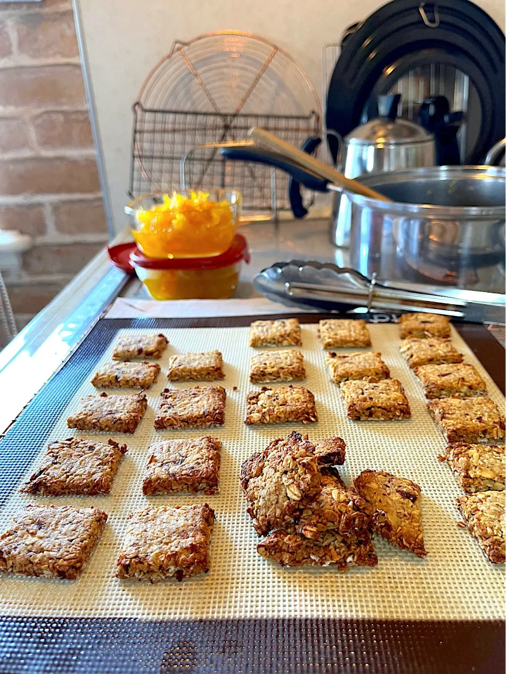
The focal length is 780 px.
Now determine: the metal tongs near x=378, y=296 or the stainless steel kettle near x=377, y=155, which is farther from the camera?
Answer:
the stainless steel kettle
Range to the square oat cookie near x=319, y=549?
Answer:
roughly 16.8 inches
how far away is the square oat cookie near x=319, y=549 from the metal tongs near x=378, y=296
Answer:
roughly 9.7 inches
